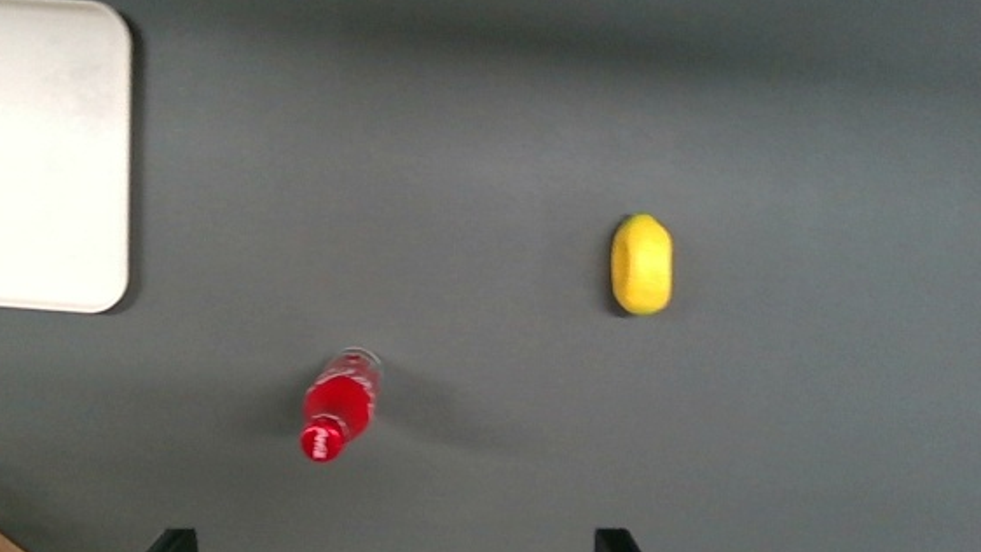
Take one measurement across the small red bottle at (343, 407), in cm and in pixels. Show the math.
True size: about 5.2 cm
Edge pixels: (312, 384), (367, 425)
Size in the image = sqrt((367 - 312)^2 + (425 - 384)^2) = 69 px
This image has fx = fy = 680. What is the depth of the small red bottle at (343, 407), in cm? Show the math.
Distance = focal length * true size / size in the image = 680 * 5.2 / 69 = 51.2 cm
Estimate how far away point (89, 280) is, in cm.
61.2
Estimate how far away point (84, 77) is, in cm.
58.8
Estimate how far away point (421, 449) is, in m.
0.64
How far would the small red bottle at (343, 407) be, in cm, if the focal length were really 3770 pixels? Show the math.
Distance = focal length * true size / size in the image = 3770 * 5.2 / 69 = 284.1 cm
